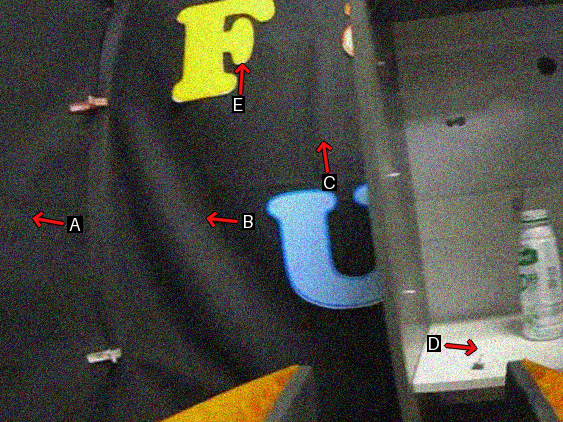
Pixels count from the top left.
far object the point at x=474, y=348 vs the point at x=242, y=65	The point at x=242, y=65.
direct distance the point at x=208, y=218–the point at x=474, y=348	0.700 m.
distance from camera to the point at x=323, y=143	0.971 m.
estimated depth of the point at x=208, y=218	1.032 m.
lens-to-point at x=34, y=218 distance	0.926 m.
